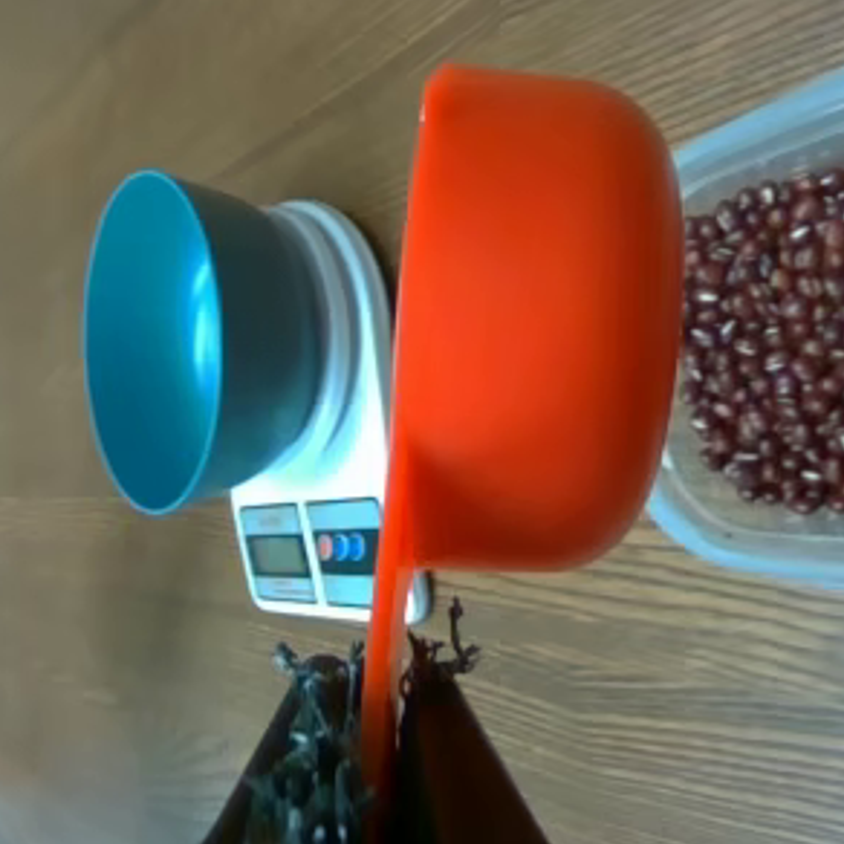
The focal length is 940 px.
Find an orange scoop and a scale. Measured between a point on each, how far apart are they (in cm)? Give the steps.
Orange scoop: pixel (539, 310), depth ≈ 8.7 cm
Scale: pixel (307, 504), depth ≈ 49.3 cm
Difference across the image ≈ 9.9 cm
Depth difference = 49.3 − 8.7 = 40.6 cm
Straight-line distance = √(difference across the image² + depth difference²) = √(9.9² + 40.6²) = 41.8 cm
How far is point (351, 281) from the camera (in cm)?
45.3
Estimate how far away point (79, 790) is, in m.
0.829
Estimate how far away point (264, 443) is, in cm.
43.1
